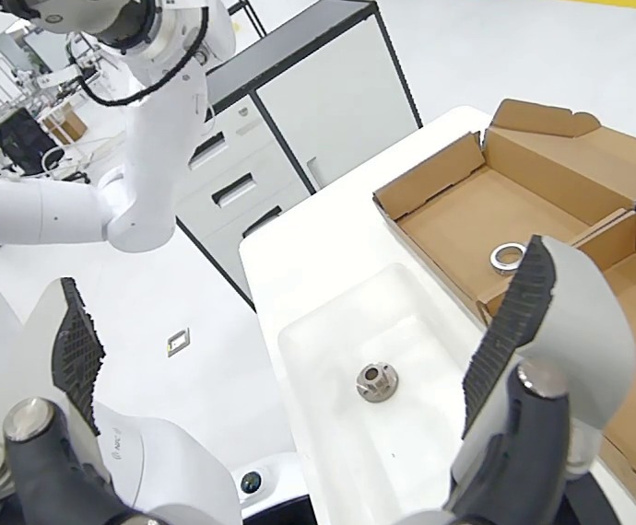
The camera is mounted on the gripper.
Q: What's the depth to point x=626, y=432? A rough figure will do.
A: 421 mm
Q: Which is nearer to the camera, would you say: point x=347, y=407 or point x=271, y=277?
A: point x=347, y=407
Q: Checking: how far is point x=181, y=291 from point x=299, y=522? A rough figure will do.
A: 1939 mm
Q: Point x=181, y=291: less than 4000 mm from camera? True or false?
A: true
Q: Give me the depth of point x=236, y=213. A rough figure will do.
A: 1252 mm
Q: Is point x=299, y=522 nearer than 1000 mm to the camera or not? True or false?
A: true
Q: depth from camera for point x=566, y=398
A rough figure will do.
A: 76 mm
